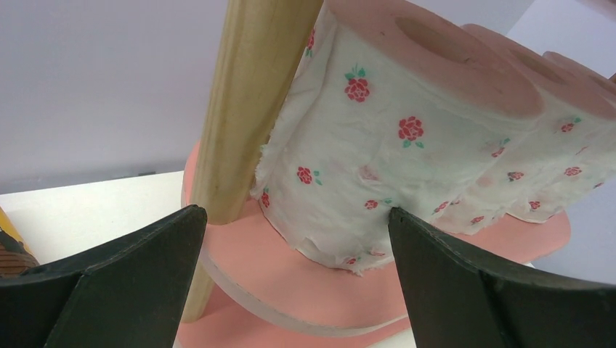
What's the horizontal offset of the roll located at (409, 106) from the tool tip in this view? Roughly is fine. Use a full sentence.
The sideways correction needed to align the end effector with the roll located at (409, 106) is 4 centimetres right.
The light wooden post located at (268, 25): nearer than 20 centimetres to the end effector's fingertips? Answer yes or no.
Yes.
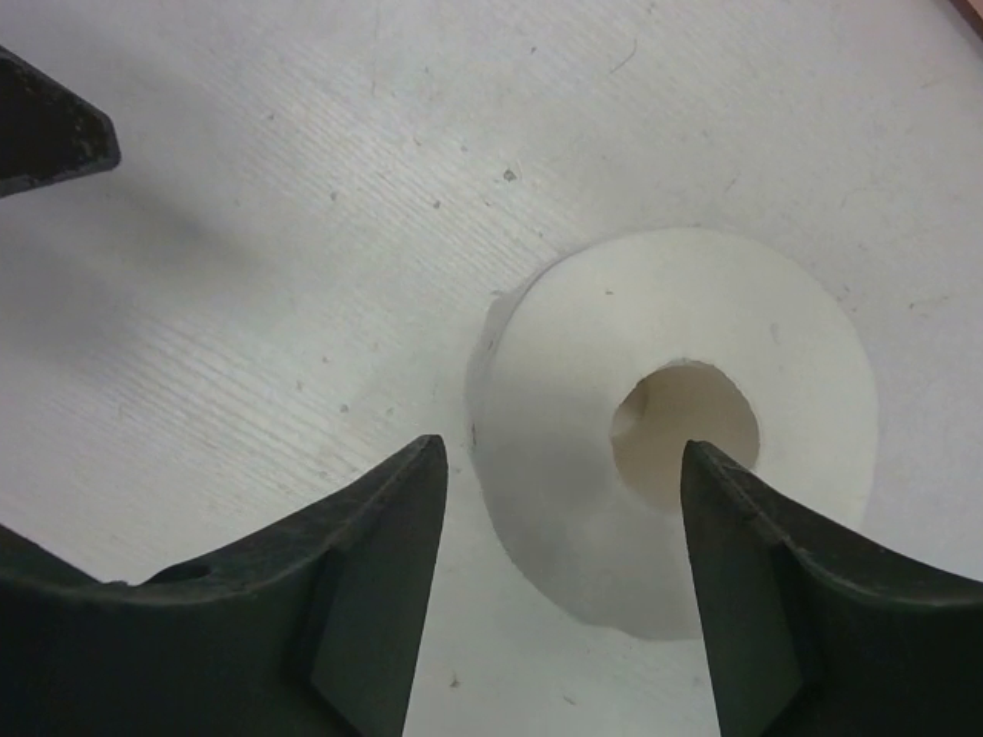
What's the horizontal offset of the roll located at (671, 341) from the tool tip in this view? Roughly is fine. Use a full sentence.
The sideways correction needed to align the end effector with the roll is 3 centimetres right.
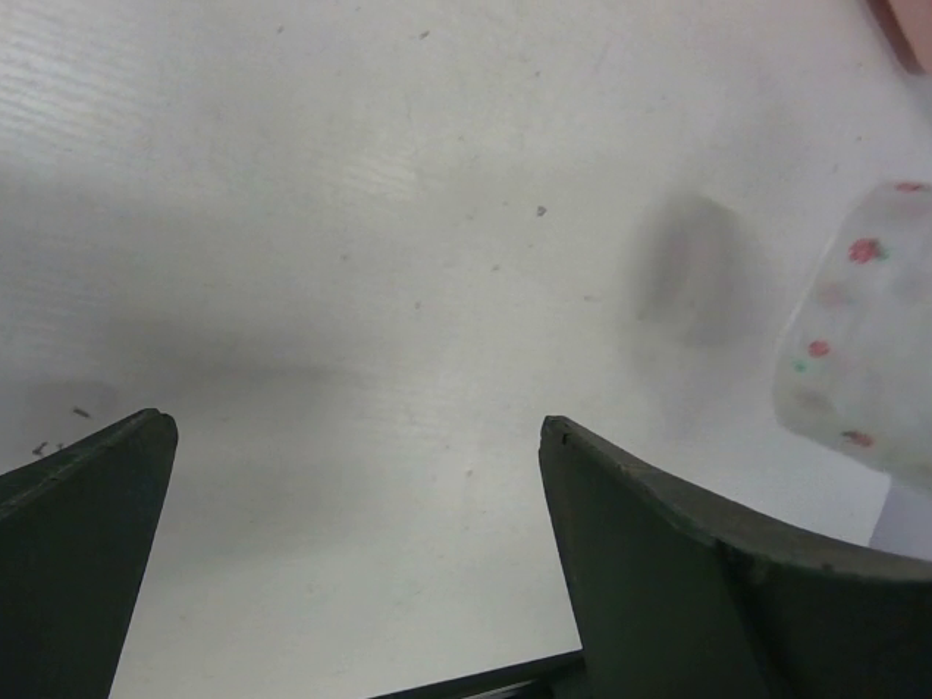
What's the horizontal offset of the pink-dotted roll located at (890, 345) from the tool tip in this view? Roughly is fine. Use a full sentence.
The sideways correction needed to align the end effector with the pink-dotted roll located at (890, 345) is 17 centimetres right.
